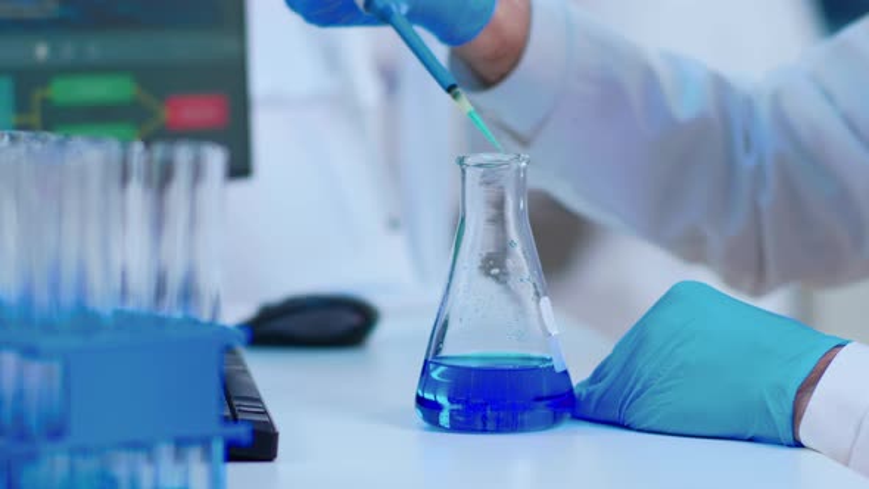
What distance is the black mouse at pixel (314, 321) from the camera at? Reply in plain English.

The distance between the lens and the black mouse at pixel (314, 321) is 124.9 centimetres.

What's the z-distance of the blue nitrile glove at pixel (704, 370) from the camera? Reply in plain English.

Relative to the camera, the blue nitrile glove at pixel (704, 370) sits at a depth of 91.0 centimetres.

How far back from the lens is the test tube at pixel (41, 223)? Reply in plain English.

The z-distance from the camera to the test tube at pixel (41, 223) is 71.1 centimetres.

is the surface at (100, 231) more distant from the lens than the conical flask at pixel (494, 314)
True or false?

false

